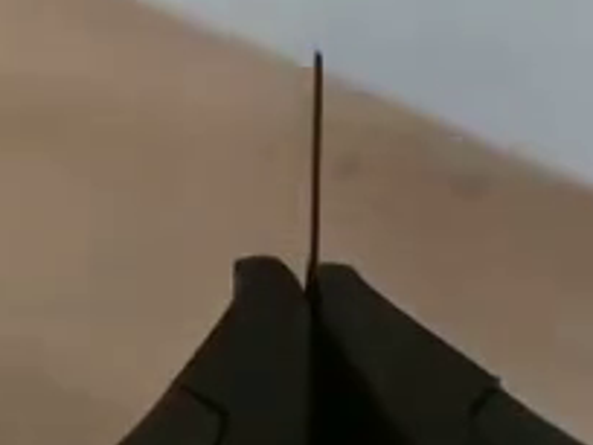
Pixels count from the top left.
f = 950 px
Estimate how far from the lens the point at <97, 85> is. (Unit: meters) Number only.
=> 0.137
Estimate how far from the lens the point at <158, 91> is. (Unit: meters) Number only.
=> 0.135
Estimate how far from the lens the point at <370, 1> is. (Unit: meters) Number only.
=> 0.121
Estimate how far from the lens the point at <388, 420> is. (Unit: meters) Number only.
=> 0.072
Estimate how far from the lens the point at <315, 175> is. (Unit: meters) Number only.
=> 0.131
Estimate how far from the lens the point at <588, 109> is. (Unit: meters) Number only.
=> 0.118
